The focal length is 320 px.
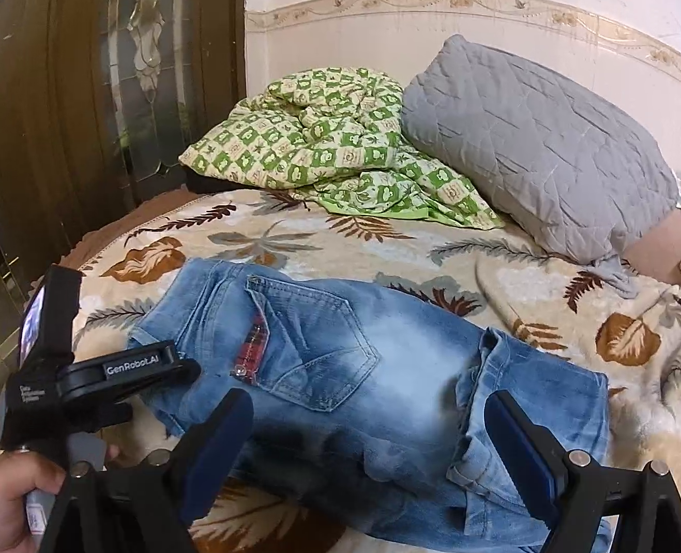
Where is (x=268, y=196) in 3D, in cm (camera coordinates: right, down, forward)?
(-14.4, -16.0, 60.7)

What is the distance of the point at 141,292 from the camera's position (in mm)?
372

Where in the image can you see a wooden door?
(76, 93)

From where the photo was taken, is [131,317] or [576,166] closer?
[131,317]

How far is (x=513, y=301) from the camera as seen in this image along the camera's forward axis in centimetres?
36.5

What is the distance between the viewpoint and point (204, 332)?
25.3cm

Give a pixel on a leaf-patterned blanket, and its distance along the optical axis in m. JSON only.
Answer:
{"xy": [542, 300], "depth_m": 0.366}

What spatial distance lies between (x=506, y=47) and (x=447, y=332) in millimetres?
857

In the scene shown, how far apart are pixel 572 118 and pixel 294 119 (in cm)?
58.0

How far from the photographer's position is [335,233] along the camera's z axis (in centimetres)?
49.0

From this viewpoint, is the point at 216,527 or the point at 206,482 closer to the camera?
the point at 206,482

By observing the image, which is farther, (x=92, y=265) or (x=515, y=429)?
(x=92, y=265)

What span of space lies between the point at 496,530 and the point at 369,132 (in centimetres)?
61.9

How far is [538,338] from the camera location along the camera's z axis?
12.28 inches

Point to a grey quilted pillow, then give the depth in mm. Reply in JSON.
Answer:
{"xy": [542, 144], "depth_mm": 433}

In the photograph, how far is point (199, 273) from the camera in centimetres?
30.2

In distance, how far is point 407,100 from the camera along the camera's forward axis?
0.61 meters

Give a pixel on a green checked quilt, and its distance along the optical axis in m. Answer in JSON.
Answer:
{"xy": [330, 155], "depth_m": 0.544}

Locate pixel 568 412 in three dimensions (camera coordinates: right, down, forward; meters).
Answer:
(0.186, 0.109, 0.194)

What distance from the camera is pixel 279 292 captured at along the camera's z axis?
28.3 centimetres

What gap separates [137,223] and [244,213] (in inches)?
9.47
